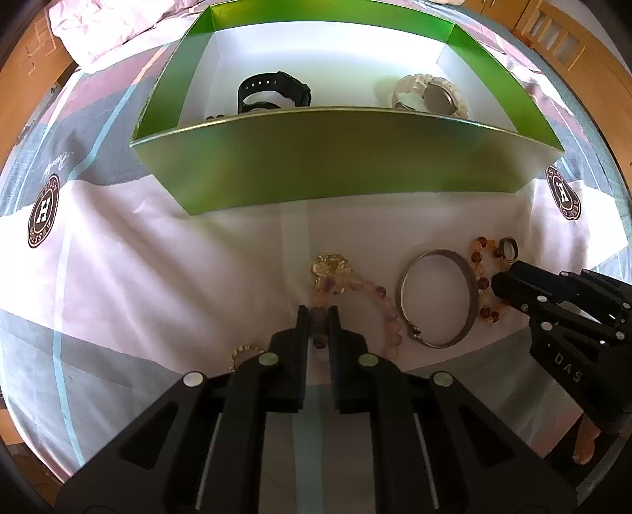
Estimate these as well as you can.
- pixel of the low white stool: Not found.
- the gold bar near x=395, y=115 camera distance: Gold bar not found.
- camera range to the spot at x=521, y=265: 12.4 centimetres.
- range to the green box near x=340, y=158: 10.9 centimetres.
